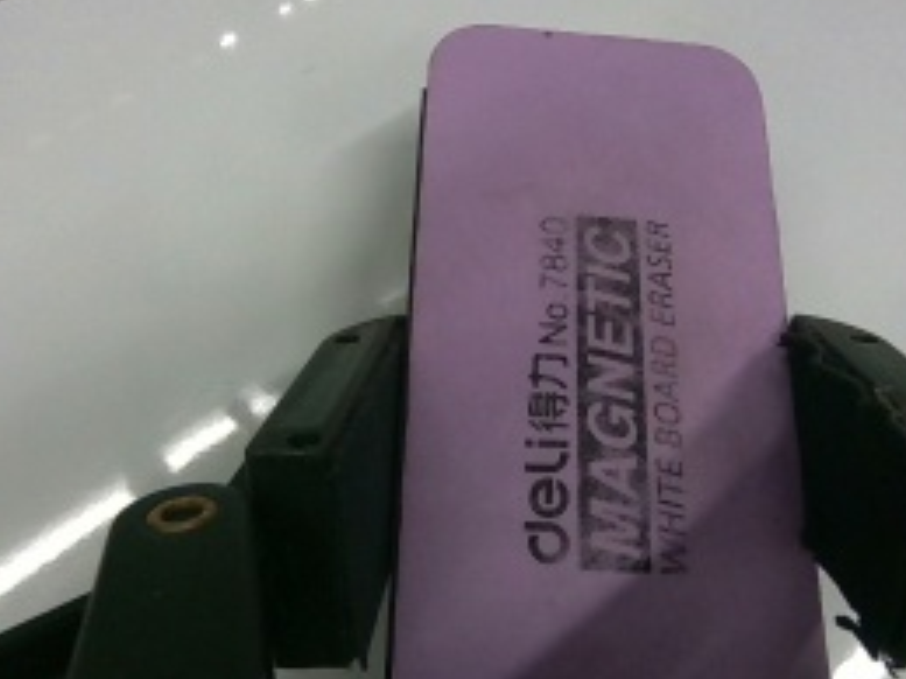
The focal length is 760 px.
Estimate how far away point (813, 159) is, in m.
0.15
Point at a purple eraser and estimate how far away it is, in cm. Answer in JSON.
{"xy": [610, 638], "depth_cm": 7.7}
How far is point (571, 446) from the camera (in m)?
0.08
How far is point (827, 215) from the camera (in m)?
0.14
